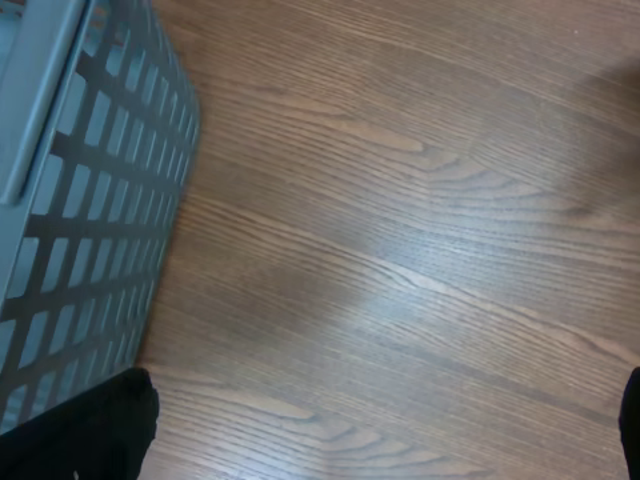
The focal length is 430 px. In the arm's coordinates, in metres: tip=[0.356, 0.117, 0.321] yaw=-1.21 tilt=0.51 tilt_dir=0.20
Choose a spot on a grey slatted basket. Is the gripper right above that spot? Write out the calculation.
Grey slatted basket: pixel (35, 302)
Spot straight below the gripper: (336, 290)
Gap right in the picture ≈ -0.140 m
Gap up in the picture ≈ 0.009 m (measured parallel to the ground, though from here the point appears below the landing spot)
Picture right, in the arm's axes = (cos(yaw), sin(yaw)) = (cos(-1.21), sin(-1.21)) = (0.353, -0.936)
Picture up, in the arm's axes = (-sin(yaw), cos(yaw)) = (0.936, 0.353)
Move = gap right × picture right + gap up × picture up = -0.140 × (0.353, -0.936) + 0.009 × (0.936, 0.353) = (-0.041, 0.134) m
Target = tip + move = (0.356, 0.117) + (-0.041, 0.134) = (0.315, 0.251) m
Distance to move = √((-0.041)² + 0.134²) = 0.140 m
Lined up (within 0.02 m)? 0.140 ≥ 0.02, so no
